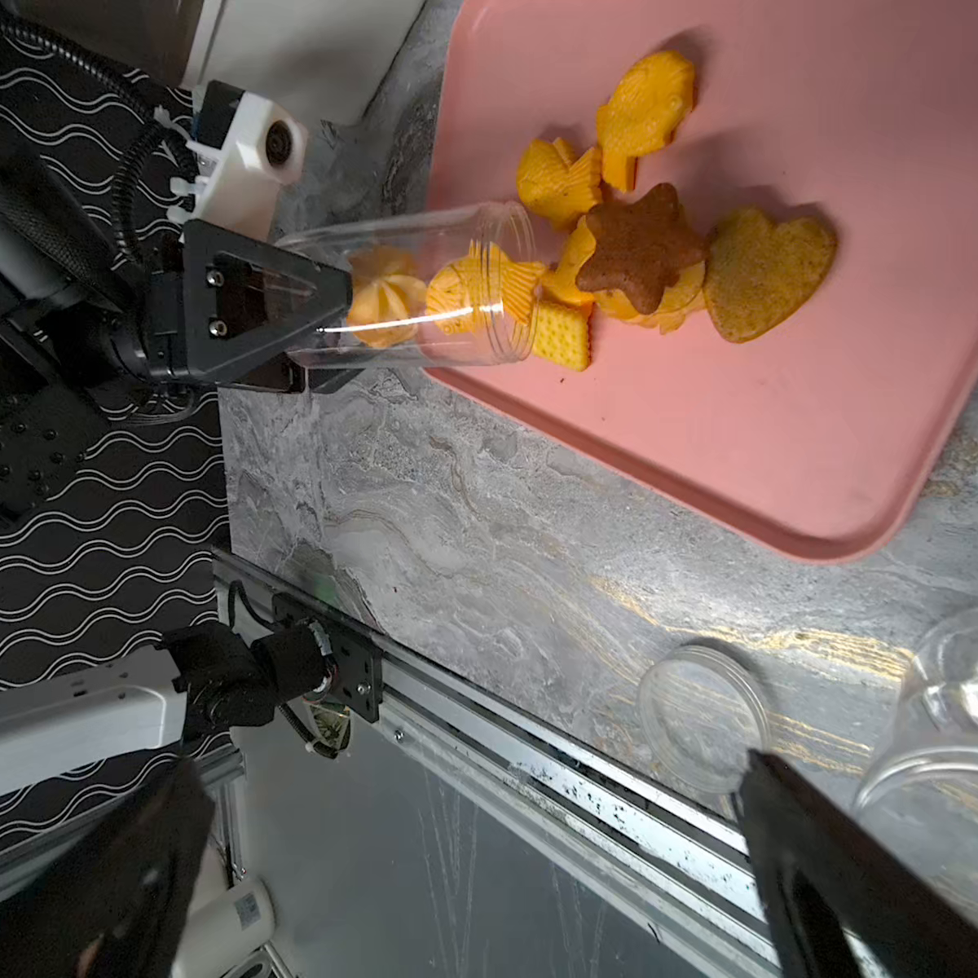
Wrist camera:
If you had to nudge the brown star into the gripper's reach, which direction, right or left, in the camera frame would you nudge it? left
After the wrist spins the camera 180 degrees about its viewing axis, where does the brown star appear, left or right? left
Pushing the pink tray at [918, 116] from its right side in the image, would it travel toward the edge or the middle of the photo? the middle
